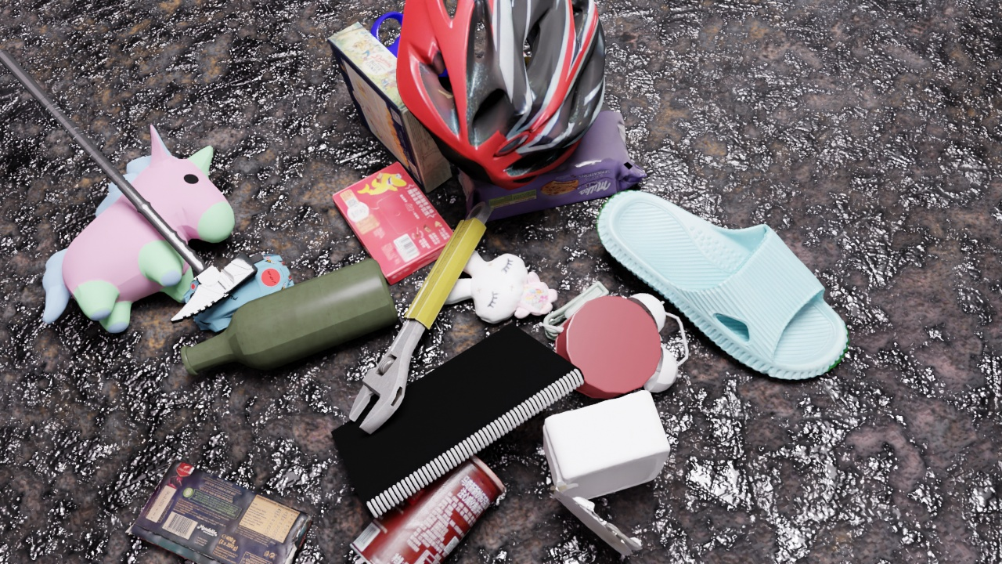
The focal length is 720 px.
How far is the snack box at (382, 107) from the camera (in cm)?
80.7
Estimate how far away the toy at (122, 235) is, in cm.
76.6
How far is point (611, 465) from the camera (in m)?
0.546
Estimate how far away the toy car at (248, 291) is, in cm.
74.8
